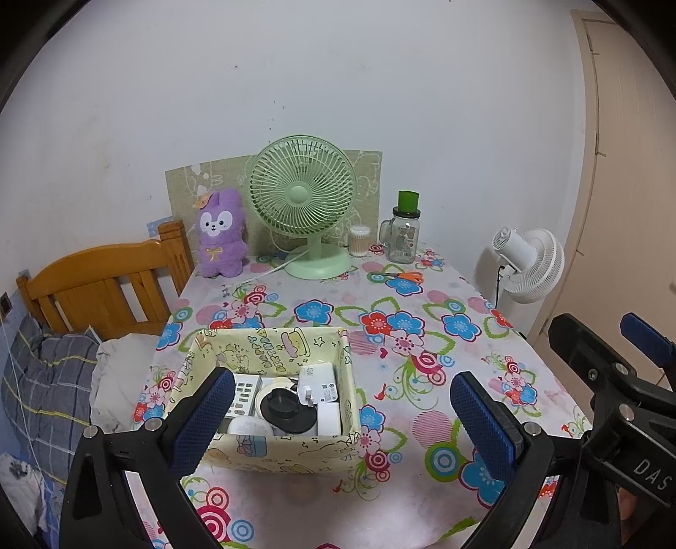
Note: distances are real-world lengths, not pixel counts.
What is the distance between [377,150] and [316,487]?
741 millimetres

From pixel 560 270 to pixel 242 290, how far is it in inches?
37.18

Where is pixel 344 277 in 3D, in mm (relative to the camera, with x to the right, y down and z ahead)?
(11, -41, 609)

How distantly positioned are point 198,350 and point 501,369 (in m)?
0.46

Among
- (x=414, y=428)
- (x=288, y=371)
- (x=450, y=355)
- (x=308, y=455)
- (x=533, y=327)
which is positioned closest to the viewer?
(x=308, y=455)

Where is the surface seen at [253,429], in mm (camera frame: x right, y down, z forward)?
(-97, 150, 251)

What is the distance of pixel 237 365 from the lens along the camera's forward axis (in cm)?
33.4

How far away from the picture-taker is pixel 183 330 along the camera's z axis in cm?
44.3

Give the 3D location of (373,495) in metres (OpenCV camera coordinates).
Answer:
(0.036, 0.222, 0.225)

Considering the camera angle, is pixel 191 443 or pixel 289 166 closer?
pixel 191 443

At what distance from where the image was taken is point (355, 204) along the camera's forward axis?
706mm

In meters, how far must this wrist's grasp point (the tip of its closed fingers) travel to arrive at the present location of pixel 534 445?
0.10

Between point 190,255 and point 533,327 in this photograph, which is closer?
point 190,255

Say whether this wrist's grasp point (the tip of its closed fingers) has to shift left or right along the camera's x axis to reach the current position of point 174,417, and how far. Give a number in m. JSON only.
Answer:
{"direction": "left", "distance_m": 0.056}

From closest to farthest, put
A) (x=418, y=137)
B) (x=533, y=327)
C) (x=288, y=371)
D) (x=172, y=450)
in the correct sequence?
(x=172, y=450)
(x=288, y=371)
(x=418, y=137)
(x=533, y=327)

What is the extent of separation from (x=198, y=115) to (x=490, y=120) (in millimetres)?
875

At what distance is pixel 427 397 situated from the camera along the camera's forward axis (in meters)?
0.34

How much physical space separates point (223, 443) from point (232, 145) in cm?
64.3

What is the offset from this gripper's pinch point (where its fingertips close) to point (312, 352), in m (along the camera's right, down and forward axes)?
(-0.036, 0.040, 0.200)

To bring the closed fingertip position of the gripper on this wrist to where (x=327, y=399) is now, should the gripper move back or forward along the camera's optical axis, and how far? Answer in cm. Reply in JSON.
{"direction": "forward", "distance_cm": 16.0}

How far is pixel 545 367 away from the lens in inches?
14.05

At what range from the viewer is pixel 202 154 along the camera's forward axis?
52.9 cm

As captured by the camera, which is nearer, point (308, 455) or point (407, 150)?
point (308, 455)

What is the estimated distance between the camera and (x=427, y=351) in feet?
1.34

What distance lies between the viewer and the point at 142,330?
693 millimetres

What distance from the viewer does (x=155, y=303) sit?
67.7cm

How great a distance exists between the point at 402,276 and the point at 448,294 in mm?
121
